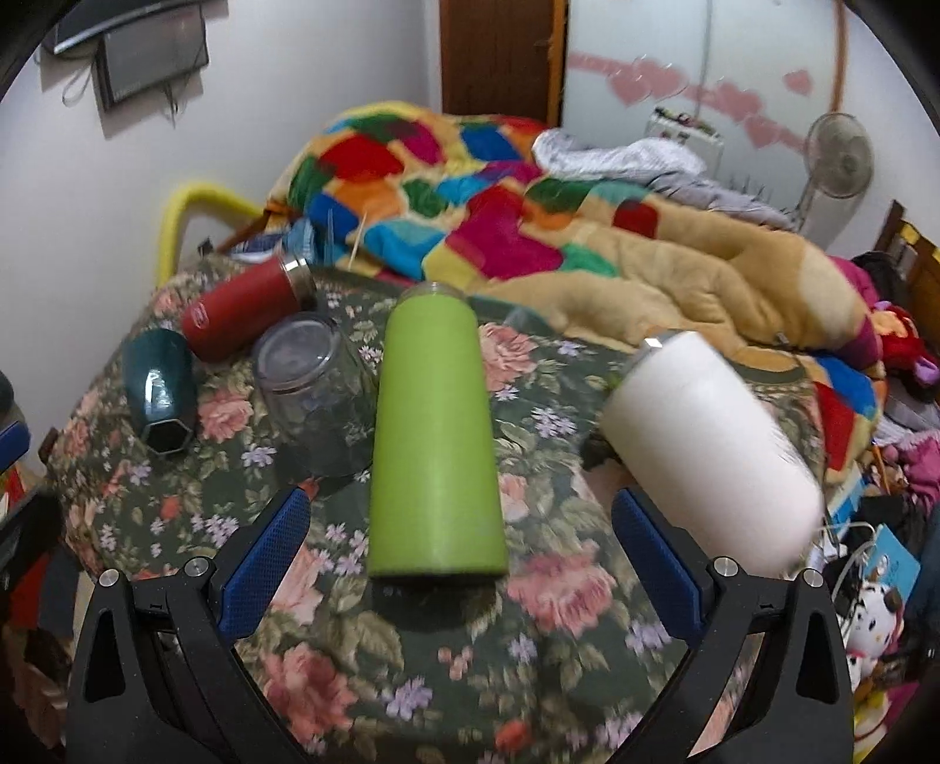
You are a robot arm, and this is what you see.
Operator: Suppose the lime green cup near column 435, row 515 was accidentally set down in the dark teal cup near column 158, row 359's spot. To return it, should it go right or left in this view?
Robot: right
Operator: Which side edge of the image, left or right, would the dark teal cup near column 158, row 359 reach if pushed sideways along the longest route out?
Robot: right
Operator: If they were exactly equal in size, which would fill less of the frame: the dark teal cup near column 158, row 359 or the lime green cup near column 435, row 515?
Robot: the dark teal cup
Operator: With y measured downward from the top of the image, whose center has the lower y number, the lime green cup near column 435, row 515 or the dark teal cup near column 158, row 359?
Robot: the dark teal cup
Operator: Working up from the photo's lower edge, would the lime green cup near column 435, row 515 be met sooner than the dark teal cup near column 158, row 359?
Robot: yes
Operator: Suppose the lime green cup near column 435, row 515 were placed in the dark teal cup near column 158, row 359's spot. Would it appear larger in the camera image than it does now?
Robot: no
